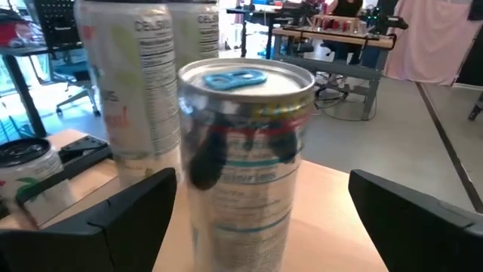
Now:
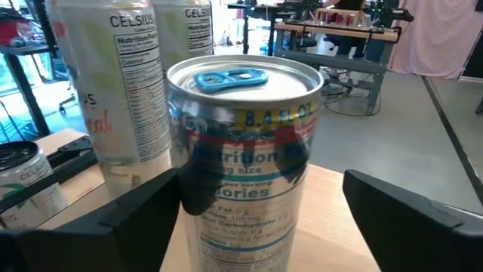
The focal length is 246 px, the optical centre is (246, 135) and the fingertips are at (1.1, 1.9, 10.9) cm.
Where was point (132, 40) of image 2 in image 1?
[152, 43]
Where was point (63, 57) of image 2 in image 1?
[84, 57]
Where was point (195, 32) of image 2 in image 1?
[206, 37]
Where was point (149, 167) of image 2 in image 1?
[160, 161]
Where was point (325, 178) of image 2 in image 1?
[323, 174]
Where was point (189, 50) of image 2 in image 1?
[199, 53]
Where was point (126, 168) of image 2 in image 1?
[140, 162]
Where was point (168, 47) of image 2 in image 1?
[181, 50]
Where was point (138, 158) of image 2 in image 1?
[153, 152]
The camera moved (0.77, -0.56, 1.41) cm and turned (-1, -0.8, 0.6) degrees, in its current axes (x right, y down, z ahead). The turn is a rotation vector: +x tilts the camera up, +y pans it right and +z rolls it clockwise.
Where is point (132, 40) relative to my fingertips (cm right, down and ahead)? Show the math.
Match in image 1: (152, 43)
Lens distortion: small
Corrected for the turn = (152, 43) rotated by (1, 0.8, -0.6) degrees = (154, 40)
Shift in x = 154 - 132 = 22 px
Pixels from centre = 154 - 246 = -92 px
Depth = (focal length × move right - pixels from centre × move ahead) / shift = (246 × 0.77 - (-92) × 1.41) / 22 = (189.42 - (-129.72)) / 22 = 319.14 / 22 = 14.5 cm
Right of the camera = (x - centre x) × depth / focal length = (132 - 246) × 14.5 / 246 = -6.7 cm
Down from the camera = (y - centre y) × depth / focal length = (40 - 135) × 14.5 / 246 = -5.6 cm
Offset = (right, down, depth) - fingertips = (-6.7, -5.6, 14.5) - (1.1, 1.9, 10.9) = (-7.8, -7.5, 3.6) cm
Would the fingertips close on that exact spot? no
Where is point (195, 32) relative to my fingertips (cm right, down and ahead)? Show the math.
Match in image 1: (206, 37)
Lens distortion: small, but the shift is too small to rely on once the turn is undone
Depth ≈ 18.3 cm
Right of the camera = (x - centre x) × depth / focal length = (195 - 246) × 18.3 / 246 = -3.8 cm
Down from the camera = (y - centre y) × depth / focal length = (32 - 135) × 18.3 / 246 = -7.7 cm
Offset = (right, down, depth) - fingertips = (-3.8, -7.7, 18.3) - (1.1, 1.9, 10.9) = (-4.9, -9.6, 7.4) cm
Would the fingertips close on that exact spot? no
